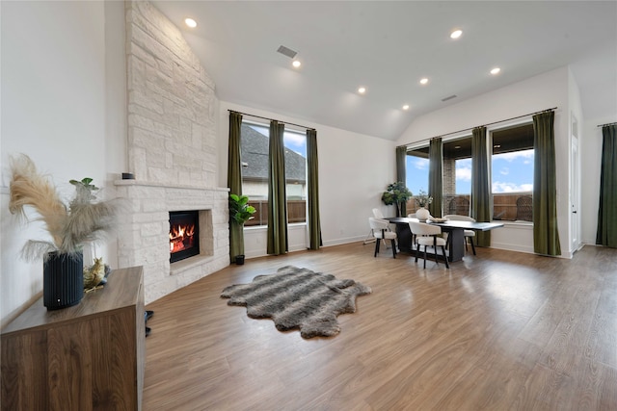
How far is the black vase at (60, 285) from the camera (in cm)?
103.3
